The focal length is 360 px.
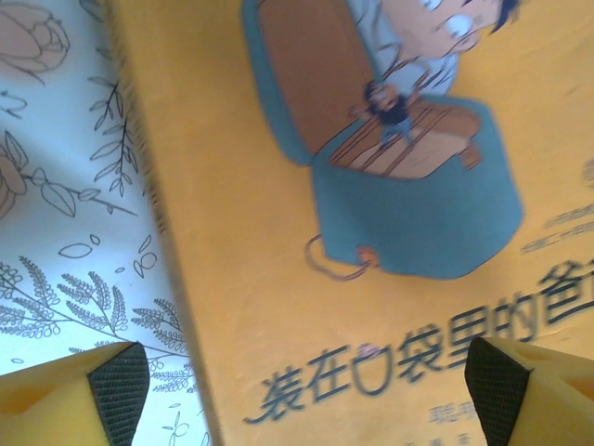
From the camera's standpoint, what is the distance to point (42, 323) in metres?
0.112

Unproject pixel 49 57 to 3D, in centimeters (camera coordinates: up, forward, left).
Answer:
(4.5, 9.7, 6.8)

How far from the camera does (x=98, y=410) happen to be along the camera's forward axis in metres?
0.074

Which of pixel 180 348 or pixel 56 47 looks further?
pixel 180 348

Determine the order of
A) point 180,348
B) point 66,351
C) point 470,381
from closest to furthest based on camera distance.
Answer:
point 470,381
point 66,351
point 180,348

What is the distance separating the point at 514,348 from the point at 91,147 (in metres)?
0.126

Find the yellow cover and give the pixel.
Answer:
(278, 232)

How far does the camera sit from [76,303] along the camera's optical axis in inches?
4.62

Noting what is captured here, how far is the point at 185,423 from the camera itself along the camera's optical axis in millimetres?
160

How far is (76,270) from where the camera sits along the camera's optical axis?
0.377ft

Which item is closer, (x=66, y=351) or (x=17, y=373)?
(x=17, y=373)

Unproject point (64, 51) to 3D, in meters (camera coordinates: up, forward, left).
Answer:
(0.047, 0.098, 0.065)

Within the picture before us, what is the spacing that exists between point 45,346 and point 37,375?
0.051 meters

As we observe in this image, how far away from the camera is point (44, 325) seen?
113mm

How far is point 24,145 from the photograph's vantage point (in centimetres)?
9.8

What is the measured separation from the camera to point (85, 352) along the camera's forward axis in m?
0.084

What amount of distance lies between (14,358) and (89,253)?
38 millimetres

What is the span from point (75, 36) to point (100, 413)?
97mm
